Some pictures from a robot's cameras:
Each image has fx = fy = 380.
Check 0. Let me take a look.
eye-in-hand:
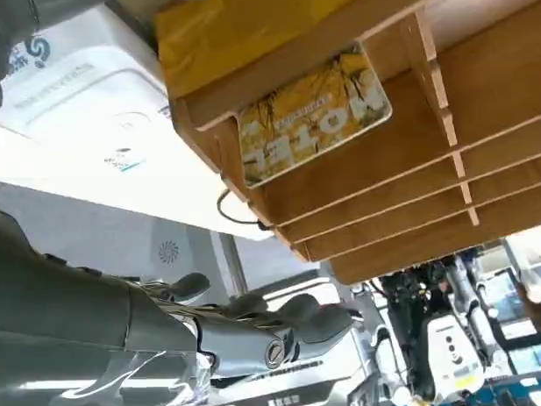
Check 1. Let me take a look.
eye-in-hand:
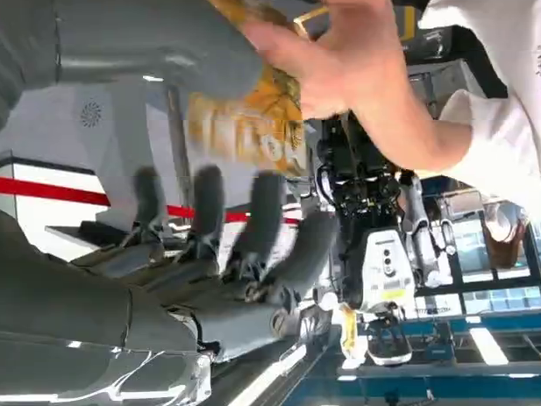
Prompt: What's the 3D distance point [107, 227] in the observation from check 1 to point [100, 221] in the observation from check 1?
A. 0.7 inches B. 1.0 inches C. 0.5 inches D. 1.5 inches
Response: D

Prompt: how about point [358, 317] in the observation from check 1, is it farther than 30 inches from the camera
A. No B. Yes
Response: B

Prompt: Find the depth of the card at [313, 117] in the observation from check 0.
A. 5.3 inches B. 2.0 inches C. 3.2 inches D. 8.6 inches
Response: A

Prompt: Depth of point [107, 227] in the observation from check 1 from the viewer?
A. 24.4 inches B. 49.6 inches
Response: B

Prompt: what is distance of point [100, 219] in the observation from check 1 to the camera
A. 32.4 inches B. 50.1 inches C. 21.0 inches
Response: B

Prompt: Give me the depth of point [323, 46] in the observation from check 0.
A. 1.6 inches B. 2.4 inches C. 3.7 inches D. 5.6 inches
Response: D

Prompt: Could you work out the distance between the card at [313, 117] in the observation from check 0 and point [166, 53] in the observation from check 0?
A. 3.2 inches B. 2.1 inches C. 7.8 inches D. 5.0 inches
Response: A

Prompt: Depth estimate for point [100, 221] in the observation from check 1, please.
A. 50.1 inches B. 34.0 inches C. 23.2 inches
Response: A

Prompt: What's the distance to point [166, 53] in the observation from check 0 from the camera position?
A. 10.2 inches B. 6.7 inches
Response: B

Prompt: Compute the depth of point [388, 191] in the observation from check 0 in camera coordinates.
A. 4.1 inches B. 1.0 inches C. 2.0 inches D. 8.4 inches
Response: D

